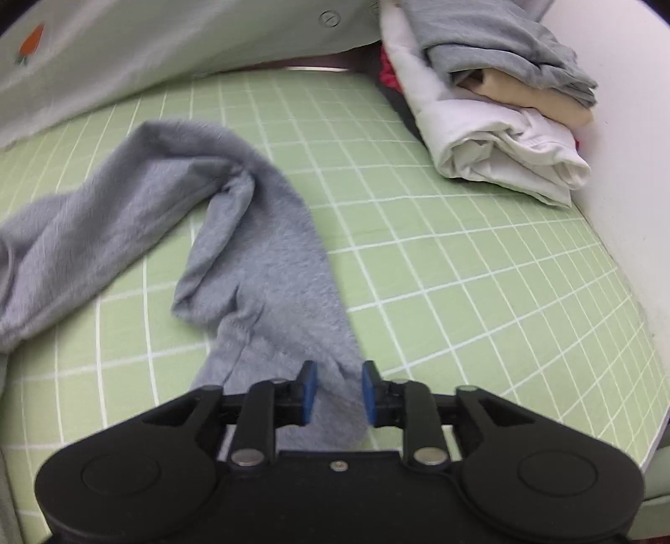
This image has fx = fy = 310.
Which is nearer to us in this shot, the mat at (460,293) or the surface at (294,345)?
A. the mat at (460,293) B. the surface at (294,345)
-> B
